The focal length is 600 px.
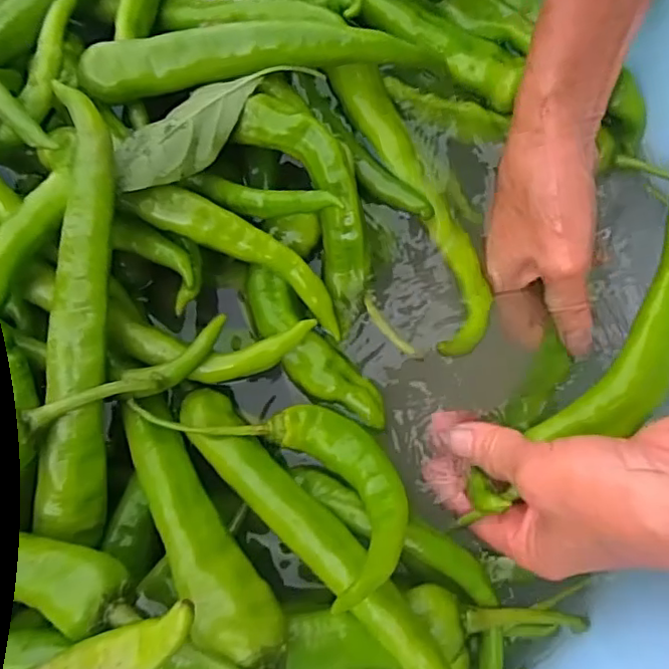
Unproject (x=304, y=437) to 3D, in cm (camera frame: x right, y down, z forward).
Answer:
(-1.4, 4.7, 27.6)

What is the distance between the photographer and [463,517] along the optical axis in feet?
0.938

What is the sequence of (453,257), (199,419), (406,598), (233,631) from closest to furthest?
(233,631)
(406,598)
(199,419)
(453,257)

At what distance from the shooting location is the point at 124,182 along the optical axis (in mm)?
262

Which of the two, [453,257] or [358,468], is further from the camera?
[453,257]

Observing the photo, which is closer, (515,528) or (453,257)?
(515,528)

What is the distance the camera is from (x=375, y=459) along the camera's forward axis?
0.269 m

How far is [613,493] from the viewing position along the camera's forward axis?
21.0cm

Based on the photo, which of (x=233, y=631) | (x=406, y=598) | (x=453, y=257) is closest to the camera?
(x=233, y=631)

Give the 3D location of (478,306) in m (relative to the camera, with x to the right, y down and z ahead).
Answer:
(0.073, -0.014, 0.303)

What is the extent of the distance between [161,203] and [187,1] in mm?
128

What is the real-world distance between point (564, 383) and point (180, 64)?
247 mm

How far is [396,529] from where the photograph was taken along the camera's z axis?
0.764 ft

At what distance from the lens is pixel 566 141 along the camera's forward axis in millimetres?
279

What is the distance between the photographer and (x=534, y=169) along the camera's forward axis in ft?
0.933

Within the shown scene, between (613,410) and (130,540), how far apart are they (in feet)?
0.736

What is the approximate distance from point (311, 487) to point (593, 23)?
23.9 centimetres

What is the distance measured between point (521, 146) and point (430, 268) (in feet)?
0.237

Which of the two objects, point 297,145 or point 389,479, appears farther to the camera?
point 297,145

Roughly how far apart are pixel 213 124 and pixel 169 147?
0.92 inches

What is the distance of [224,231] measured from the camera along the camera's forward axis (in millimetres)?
282

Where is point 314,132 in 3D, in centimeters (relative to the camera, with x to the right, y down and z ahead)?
(-0.9, -9.5, 28.0)

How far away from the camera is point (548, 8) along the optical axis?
265 millimetres
